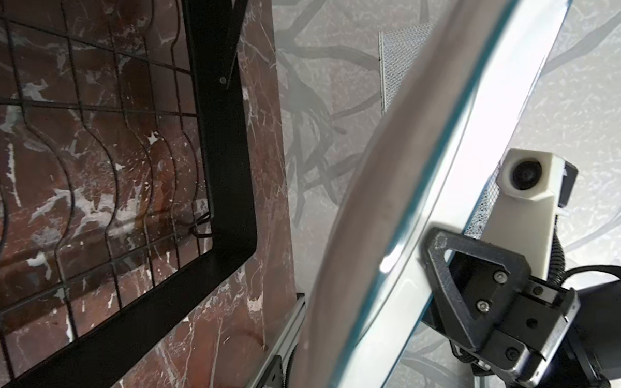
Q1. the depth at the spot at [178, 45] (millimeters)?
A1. 355

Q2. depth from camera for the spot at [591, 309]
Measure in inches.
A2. 10.3

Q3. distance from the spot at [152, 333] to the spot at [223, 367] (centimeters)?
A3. 23.9

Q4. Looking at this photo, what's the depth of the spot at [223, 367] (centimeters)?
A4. 39.8

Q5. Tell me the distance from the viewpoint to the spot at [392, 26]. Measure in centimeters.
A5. 69.7

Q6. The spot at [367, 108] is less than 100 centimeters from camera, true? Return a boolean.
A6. true

